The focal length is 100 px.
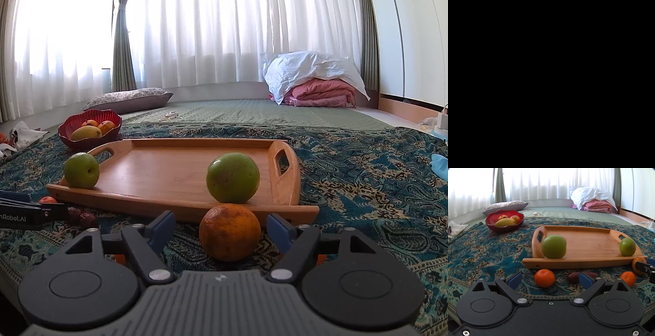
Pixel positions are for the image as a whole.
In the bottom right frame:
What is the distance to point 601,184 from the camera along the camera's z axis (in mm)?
1333

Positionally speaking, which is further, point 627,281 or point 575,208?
point 575,208

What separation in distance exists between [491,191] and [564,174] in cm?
131.9

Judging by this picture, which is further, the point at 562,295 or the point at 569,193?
the point at 569,193

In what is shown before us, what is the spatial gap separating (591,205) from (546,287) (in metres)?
1.369

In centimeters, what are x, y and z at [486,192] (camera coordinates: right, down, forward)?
(-103.9, -91.7, 109.0)

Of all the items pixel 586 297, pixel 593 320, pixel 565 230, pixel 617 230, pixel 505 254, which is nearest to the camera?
pixel 593 320

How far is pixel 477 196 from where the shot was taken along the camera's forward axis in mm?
902

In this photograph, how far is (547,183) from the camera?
139.5 centimetres

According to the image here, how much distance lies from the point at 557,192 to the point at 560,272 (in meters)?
1.648

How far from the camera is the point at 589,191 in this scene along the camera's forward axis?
1.199 meters

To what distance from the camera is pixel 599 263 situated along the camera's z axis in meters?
0.198

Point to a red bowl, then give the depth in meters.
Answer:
(505, 227), 0.393 meters

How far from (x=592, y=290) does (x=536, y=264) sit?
0.465 feet

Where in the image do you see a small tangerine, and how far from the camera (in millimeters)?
(544, 278), 156 millimeters

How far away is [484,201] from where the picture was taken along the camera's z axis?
3.575 feet

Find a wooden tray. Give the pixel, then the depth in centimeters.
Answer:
(588,244), 30.0 centimeters

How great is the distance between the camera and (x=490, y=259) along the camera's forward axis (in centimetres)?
23.6

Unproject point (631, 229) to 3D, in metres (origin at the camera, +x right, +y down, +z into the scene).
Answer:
(0.643, -0.160, 0.555)

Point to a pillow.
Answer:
(505, 206)

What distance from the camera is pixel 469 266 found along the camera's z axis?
20.1cm
